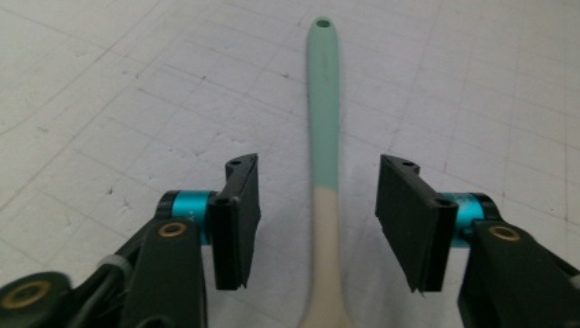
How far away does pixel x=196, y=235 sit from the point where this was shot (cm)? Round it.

6 centimetres.

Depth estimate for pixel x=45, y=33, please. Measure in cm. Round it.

16 centimetres.

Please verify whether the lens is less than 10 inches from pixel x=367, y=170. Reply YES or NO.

YES.

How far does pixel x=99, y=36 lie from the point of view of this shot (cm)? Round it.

16 centimetres.

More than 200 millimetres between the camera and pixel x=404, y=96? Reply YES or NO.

NO.

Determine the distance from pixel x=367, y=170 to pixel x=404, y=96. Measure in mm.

48 millimetres.

